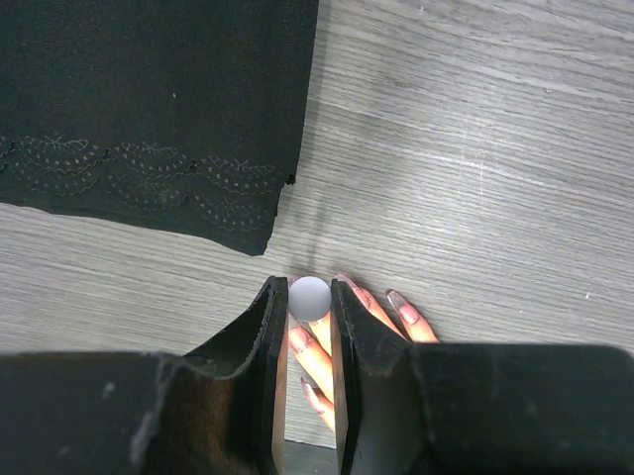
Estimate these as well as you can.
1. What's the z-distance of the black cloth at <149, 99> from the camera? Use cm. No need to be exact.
That's 14 cm.
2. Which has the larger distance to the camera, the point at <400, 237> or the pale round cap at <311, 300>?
The point at <400, 237> is deeper.
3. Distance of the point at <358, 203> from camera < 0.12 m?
no
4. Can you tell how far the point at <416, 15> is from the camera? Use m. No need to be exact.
Looks like 0.13 m.
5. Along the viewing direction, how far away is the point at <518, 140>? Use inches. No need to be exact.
The point at <518, 140> sits about 6 in away.
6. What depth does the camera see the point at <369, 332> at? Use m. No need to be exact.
The camera is 0.09 m from the point at <369, 332>.
